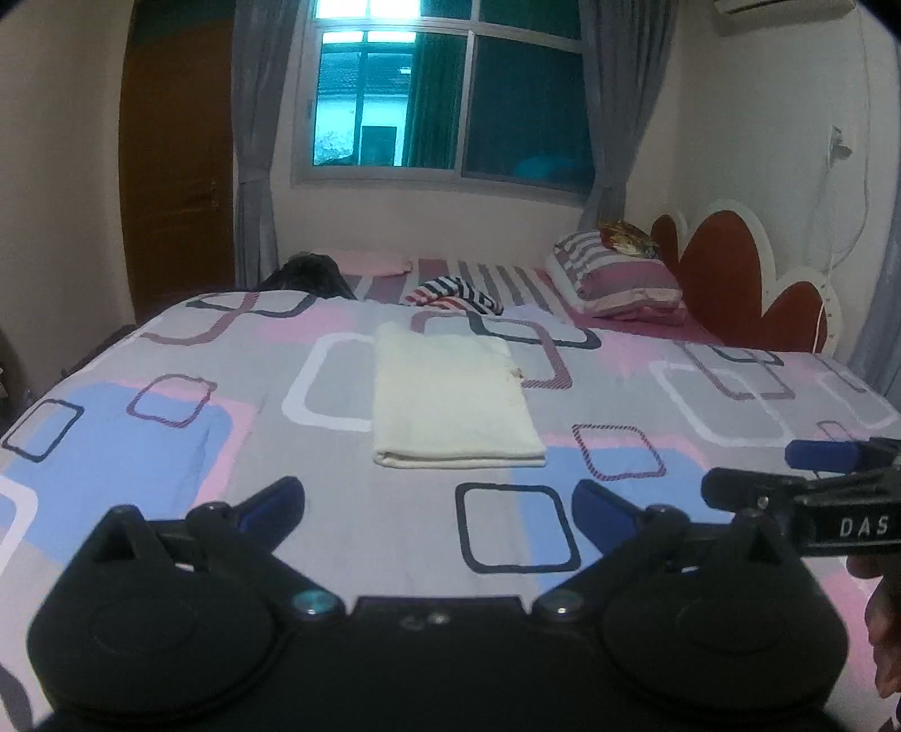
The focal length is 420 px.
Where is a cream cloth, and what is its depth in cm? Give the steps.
Location: (451, 400)
Edges: (373, 395), (524, 395)
Apparent size = 524 − 373 = 151 px
Real size ≈ 18.0 cm
Distance = focal length × real size ÷ apparent size = 420 × 18.0 ÷ 151 = 50.1 cm
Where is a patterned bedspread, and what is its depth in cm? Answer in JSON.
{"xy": [704, 394], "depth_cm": 62.4}
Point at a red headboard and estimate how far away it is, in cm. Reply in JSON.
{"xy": [749, 282], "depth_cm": 134.3}
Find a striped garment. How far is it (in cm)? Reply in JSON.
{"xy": [456, 293], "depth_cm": 124.8}
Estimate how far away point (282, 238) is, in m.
2.101
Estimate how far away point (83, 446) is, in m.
0.340
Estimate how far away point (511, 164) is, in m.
2.055
